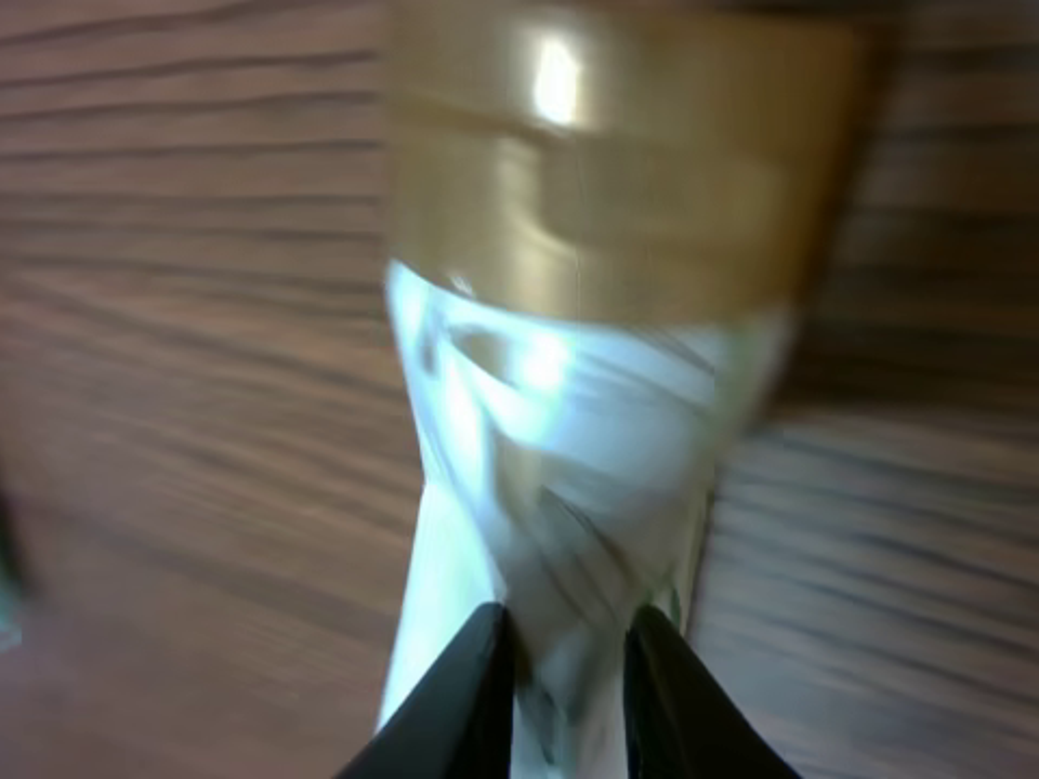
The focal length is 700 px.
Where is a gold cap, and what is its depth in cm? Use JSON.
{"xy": [615, 137], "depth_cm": 9.6}
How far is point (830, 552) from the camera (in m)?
0.119
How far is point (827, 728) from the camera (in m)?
0.134
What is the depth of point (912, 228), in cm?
9.4
